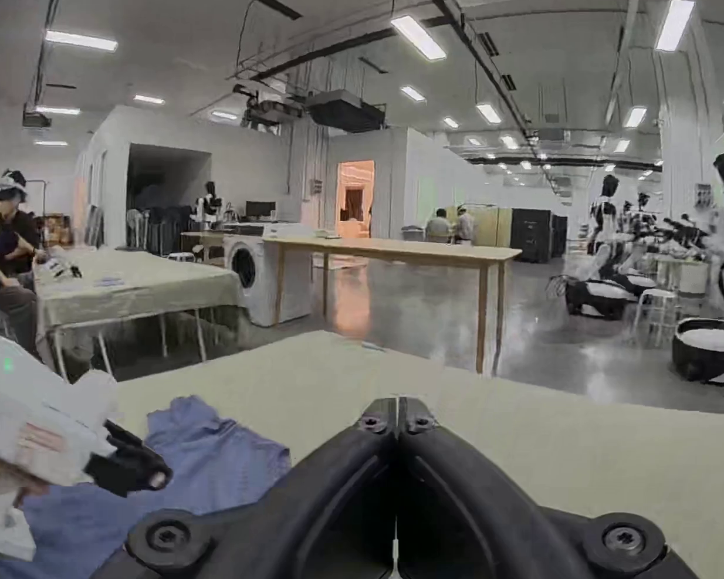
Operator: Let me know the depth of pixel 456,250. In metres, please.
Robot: 1.862
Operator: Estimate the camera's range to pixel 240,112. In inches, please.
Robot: 283.0
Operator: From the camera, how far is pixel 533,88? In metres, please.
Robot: 7.081
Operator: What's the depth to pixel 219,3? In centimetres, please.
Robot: 442.0
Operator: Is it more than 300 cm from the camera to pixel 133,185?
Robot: Yes.
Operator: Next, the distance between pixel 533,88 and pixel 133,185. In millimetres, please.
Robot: 10360
